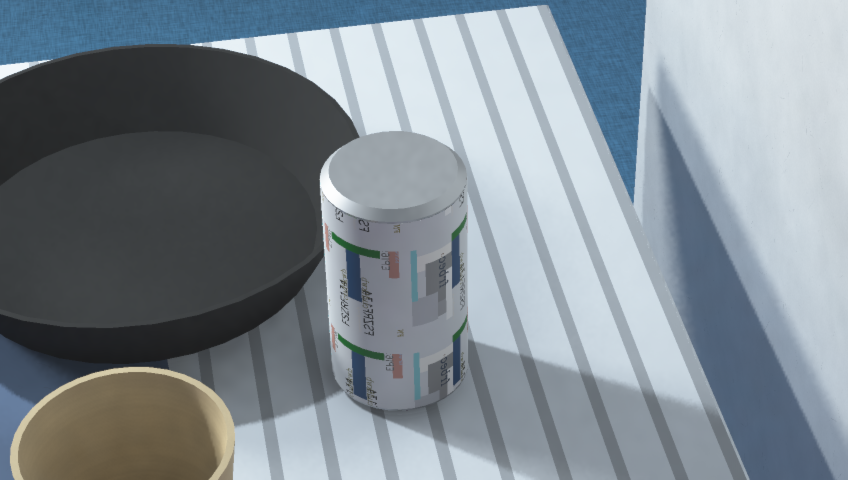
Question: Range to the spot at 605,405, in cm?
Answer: 91.9 cm

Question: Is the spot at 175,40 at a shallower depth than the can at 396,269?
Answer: no

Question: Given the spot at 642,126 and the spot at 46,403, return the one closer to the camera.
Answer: the spot at 46,403

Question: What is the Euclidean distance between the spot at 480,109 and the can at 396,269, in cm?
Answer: 27.0 cm

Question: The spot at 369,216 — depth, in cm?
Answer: 84.3 cm

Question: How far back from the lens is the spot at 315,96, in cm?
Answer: 104.9 cm

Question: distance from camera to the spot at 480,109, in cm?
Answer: 111.0 cm

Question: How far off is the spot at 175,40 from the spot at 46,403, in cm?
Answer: 185.3 cm

